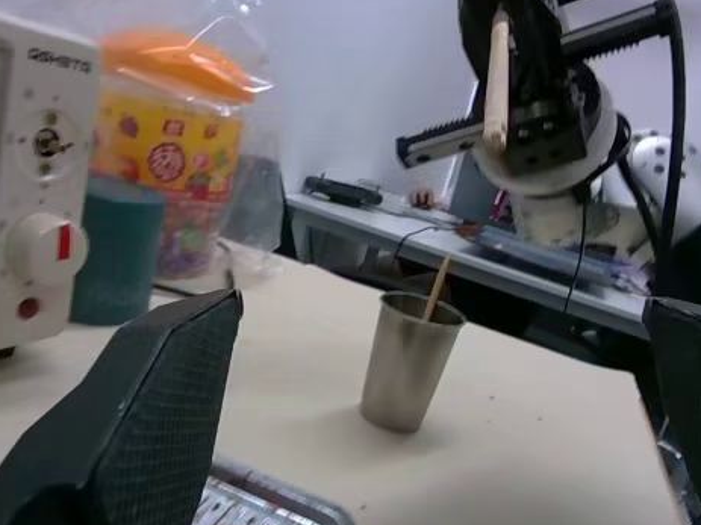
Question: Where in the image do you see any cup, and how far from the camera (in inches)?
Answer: (411, 357), 15.6 inches

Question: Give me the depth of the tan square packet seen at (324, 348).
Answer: This image doesn't seem to have a tan square packet in it.

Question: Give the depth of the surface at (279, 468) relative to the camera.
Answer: Close to 13.1 inches.

